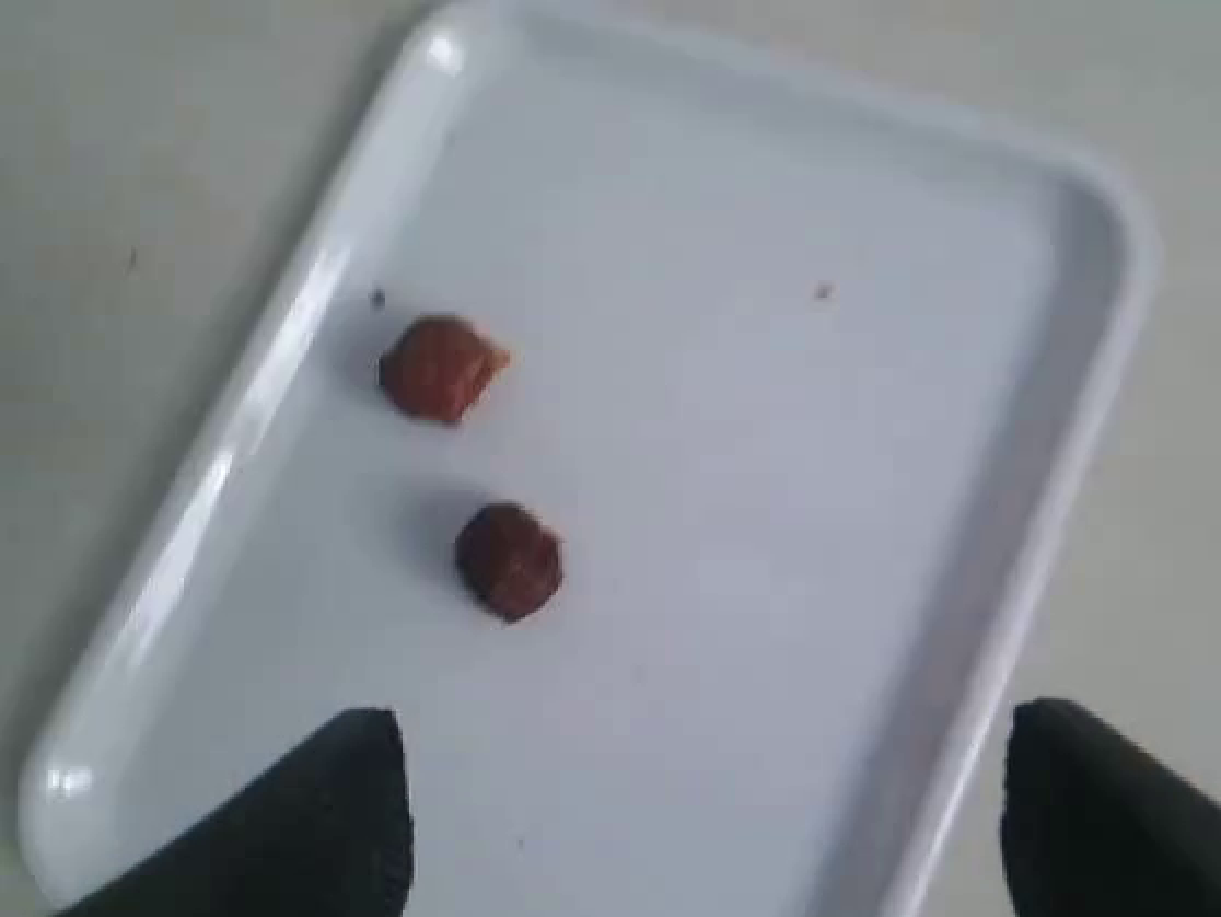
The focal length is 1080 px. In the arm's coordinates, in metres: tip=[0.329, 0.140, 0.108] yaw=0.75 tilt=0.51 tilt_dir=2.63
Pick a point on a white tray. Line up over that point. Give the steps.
White tray: at (688, 778)
Where the gripper would land: (784, 704)
Offset right in the picture ≈ -0.022 m
Offset up in the picture ≈ -0.016 m
Picture right, in the arm's axes = (cos(yaw), sin(yaw)) = (cos(0.75), sin(0.75)) = (0.732, 0.682)
Picture up, in the arm's axes = (-sin(yaw), cos(yaw)) = (-0.682, 0.732)
Move = offset right × picture right + offset up × picture up = -0.022 × (0.732, 0.682) + (-0.016) × (-0.682, 0.732) = (-0.005, -0.027) m
Goal = tip + move = (0.329, 0.140) + (-0.005, -0.027) = (0.324, 0.113) m
Distance to move = √((-0.005)² + (-0.027)²) = 0.027 m
Already lined up (within 0.02 m)? 0.027 ≥ 0.02, so no
